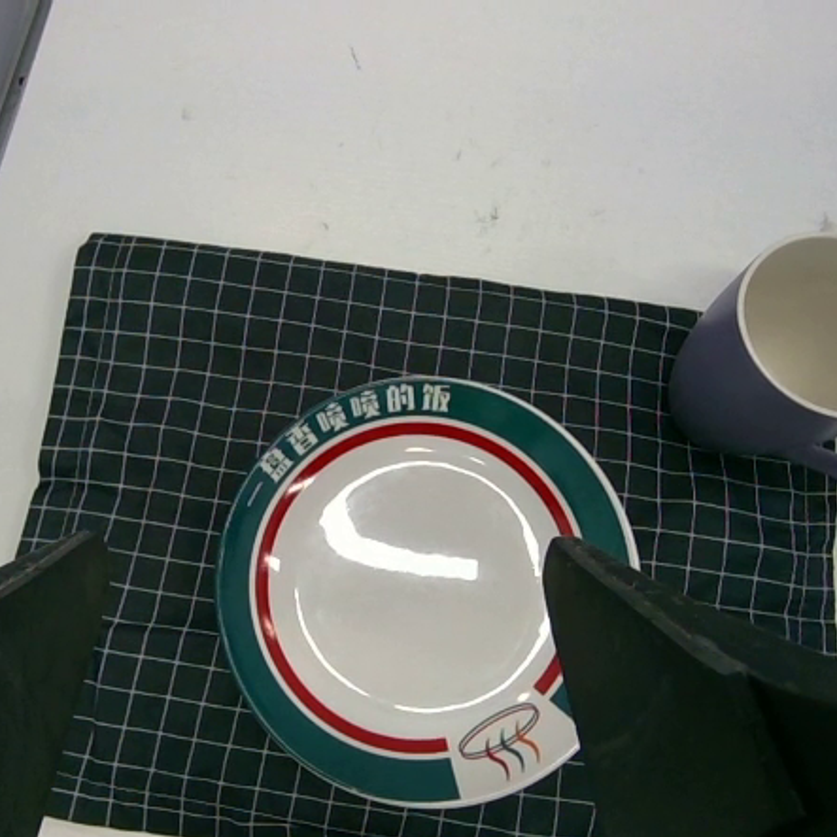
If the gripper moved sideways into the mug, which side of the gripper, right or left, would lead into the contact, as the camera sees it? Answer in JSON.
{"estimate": "right"}
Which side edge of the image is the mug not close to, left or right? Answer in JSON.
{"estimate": "left"}
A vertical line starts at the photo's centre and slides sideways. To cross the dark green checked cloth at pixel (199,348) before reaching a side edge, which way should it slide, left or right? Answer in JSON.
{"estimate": "left"}
